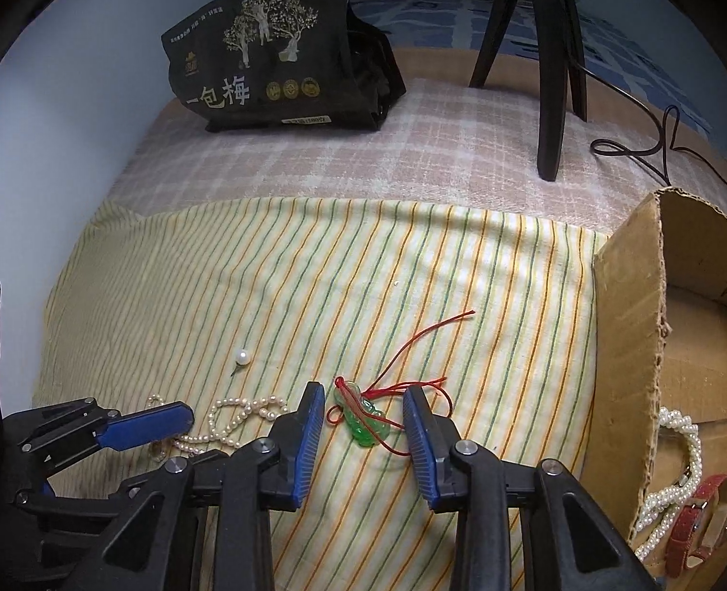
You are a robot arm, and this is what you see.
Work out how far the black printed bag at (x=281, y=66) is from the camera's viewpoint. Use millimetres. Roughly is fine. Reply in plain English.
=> The camera is 167mm from the black printed bag at (x=281, y=66).
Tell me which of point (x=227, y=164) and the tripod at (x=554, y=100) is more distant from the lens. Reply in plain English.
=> It would be point (x=227, y=164).
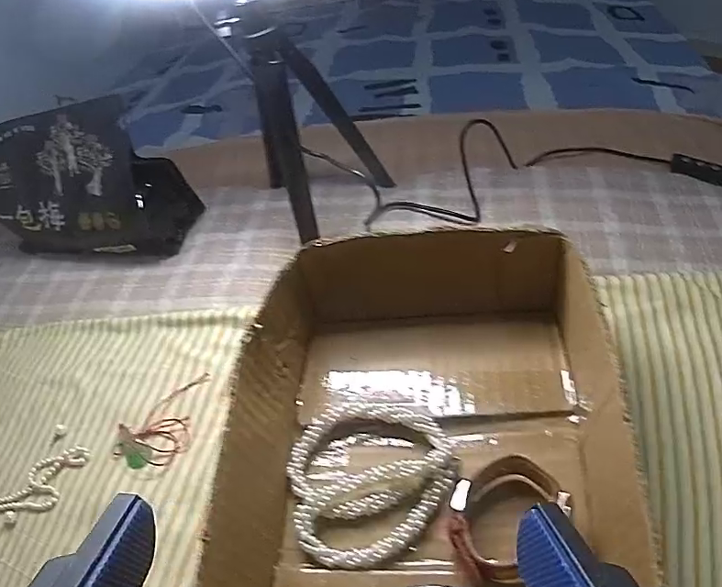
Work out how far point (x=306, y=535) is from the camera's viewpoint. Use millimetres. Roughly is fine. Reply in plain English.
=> The camera is 256mm from point (x=306, y=535).
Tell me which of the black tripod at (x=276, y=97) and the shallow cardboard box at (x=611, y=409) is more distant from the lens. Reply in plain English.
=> It would be the black tripod.
